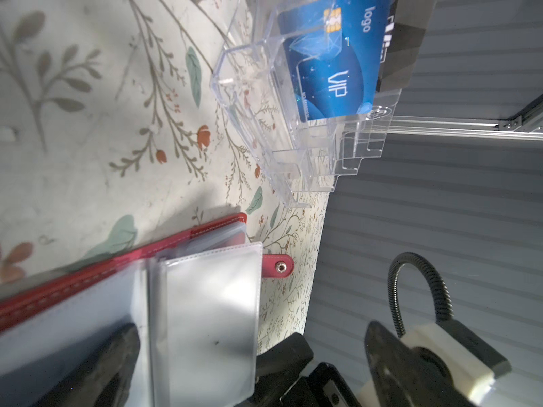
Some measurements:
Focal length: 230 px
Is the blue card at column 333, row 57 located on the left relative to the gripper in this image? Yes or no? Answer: No
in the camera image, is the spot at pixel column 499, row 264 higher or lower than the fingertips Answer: Higher
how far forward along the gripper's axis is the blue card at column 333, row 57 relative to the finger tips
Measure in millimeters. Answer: 97
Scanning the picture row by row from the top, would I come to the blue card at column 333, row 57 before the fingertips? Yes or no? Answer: Yes
